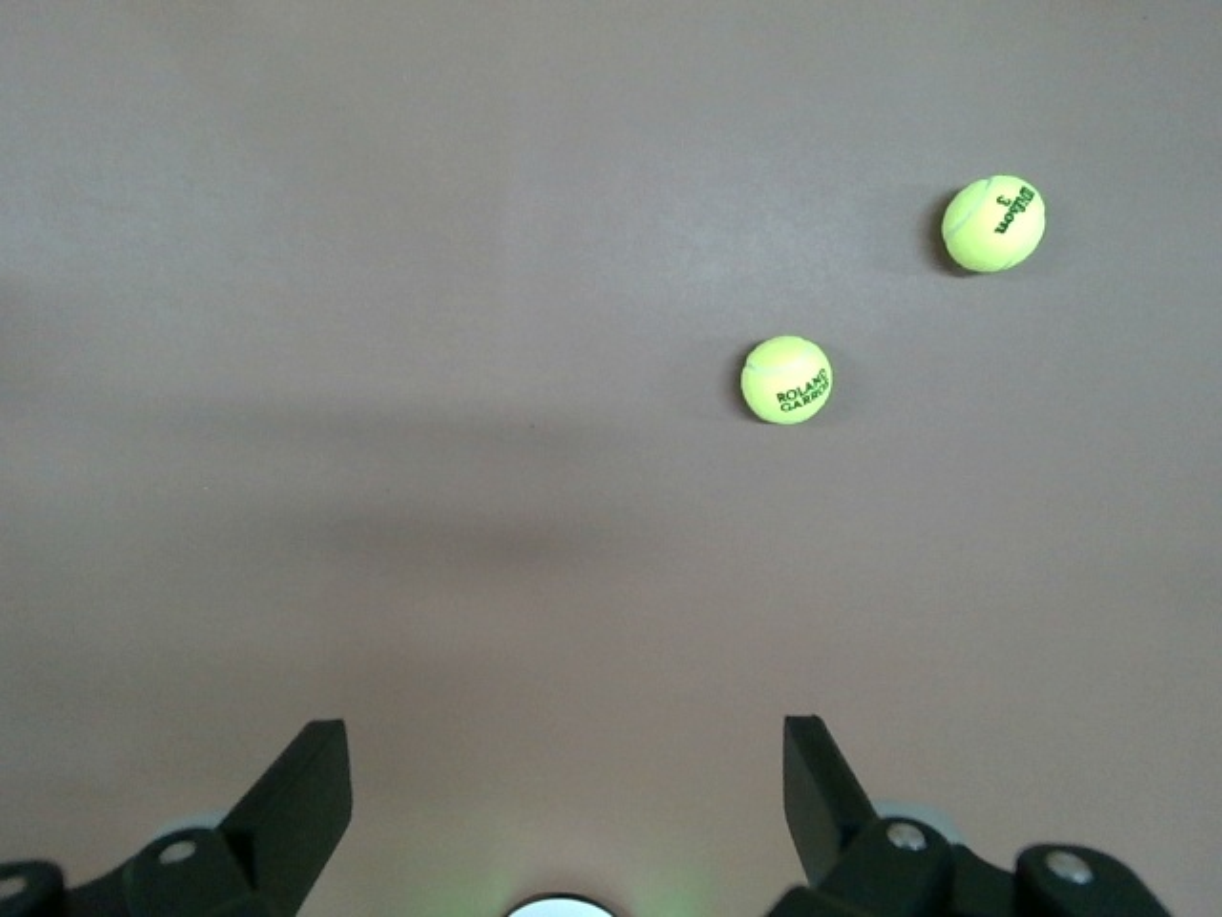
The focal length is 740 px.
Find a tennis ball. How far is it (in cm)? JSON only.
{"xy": [995, 218], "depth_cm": 52.8}
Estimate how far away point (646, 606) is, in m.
0.650
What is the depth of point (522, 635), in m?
0.659
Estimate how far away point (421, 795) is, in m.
0.691
